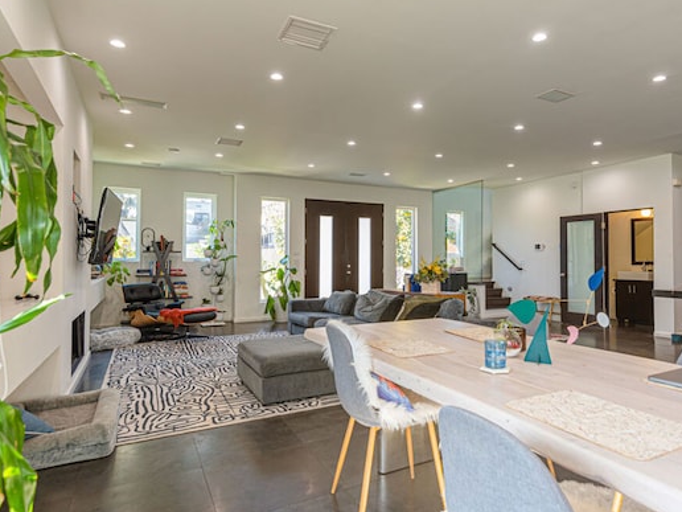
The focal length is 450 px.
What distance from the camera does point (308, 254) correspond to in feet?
30.7

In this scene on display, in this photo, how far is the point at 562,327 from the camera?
25.0 ft

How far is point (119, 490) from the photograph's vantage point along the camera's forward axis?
8.09ft

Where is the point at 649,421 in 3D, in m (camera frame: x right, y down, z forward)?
(0.80, 0.43, 1.12)

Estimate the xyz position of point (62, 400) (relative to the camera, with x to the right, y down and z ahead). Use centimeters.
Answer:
(-199, 103, 342)

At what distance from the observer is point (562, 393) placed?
4.50 ft

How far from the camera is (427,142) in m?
6.28

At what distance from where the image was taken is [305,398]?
3.88 meters

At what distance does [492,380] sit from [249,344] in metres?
3.07

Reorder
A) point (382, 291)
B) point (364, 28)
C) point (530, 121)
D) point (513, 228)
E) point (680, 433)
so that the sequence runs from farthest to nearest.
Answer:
point (513, 228) > point (382, 291) > point (530, 121) > point (364, 28) > point (680, 433)

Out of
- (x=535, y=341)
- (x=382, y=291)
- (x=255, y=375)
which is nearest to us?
(x=535, y=341)

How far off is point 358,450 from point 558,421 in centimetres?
195

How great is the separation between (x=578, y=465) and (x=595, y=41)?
3381mm

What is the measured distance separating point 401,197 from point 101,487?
8651 millimetres

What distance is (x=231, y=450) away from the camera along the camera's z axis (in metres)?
2.92

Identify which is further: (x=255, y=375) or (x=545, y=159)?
(x=545, y=159)

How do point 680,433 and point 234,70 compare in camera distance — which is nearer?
point 680,433

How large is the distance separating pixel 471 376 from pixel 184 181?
26.4 ft

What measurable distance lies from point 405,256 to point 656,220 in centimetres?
503

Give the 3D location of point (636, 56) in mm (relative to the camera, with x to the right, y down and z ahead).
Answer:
(2395, -1618, 3476)

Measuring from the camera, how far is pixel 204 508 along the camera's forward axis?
2262 mm

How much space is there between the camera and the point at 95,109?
5.21 metres
